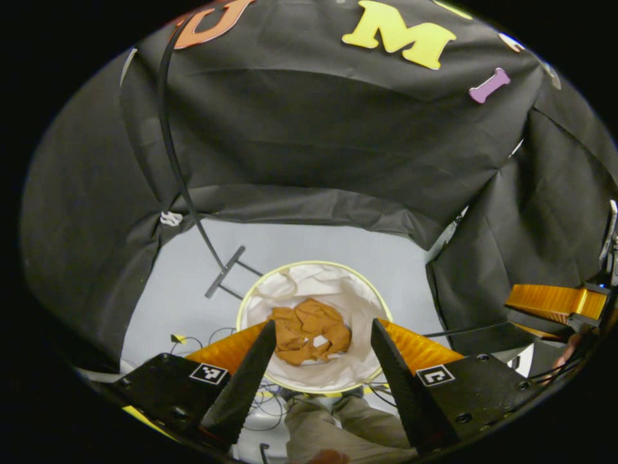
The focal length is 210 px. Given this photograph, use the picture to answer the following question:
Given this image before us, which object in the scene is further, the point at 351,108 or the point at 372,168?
the point at 372,168

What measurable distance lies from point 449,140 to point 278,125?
624mm

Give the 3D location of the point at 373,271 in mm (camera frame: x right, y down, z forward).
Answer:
(362, 257, 1112)

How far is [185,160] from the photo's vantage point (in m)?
0.716

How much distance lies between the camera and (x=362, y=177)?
32.11 inches

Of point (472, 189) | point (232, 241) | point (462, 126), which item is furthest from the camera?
point (232, 241)

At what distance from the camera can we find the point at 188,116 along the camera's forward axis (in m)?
0.520

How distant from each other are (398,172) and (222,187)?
2.565 ft

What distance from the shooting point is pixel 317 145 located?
2.216 feet

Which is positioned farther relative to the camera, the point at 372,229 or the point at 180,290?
the point at 372,229

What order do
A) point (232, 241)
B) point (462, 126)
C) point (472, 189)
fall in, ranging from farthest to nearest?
point (232, 241) > point (472, 189) > point (462, 126)

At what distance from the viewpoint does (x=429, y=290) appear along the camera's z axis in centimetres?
106.8

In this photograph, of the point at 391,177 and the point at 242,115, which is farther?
the point at 391,177

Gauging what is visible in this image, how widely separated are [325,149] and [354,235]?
2.357 ft

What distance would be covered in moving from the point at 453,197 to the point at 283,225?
3.227ft

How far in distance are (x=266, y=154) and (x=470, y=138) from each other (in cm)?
80.2

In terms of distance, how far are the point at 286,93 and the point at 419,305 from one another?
1.292 metres

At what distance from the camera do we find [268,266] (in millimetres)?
1066

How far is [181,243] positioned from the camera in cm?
100.2

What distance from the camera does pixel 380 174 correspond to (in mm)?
786

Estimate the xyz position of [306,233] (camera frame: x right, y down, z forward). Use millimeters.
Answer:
(-18, 11, 1239)

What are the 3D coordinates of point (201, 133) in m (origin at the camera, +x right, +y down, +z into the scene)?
(-0.405, -0.406, 0.602)

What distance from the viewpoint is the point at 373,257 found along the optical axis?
117.5 centimetres
